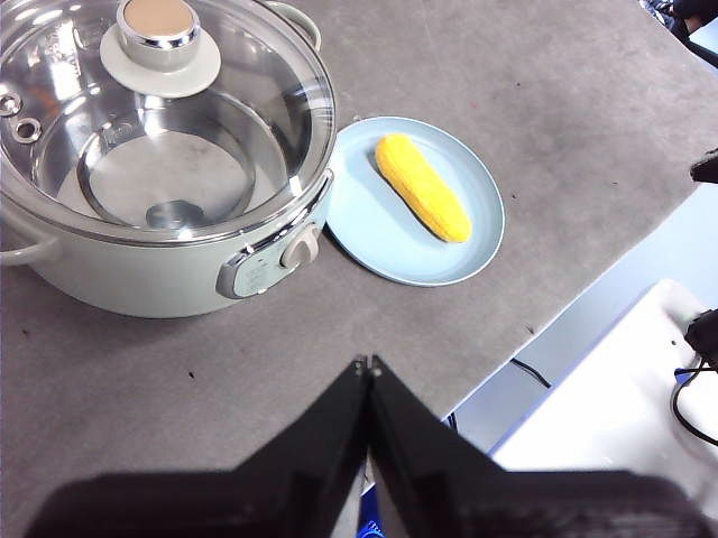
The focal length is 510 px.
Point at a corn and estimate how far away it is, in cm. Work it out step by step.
Position in the image: (407, 170)
Opposite edges: (383, 139), (464, 241)
Apparent span = √((464 − 383)² + (241 − 139)²) = 130 px
Physical span ≈ 13.2 cm
Distance from the camera = focal length × physical span ÷ apparent span = 510 × 13.2 ÷ 130 = 51.8 cm
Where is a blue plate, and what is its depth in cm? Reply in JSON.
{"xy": [370, 221], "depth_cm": 50.5}
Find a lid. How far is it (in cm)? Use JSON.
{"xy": [118, 161], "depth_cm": 43.0}
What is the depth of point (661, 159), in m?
0.682
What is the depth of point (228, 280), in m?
0.348
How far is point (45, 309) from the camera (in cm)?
39.7
